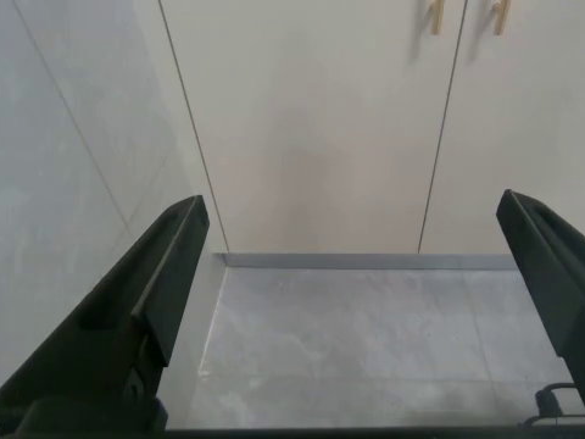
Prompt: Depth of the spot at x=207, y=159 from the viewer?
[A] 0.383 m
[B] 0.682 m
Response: B

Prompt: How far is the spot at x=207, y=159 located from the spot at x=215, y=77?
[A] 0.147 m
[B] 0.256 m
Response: A

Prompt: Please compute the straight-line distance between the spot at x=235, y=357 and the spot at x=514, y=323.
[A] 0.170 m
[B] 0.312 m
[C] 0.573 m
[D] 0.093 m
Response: C

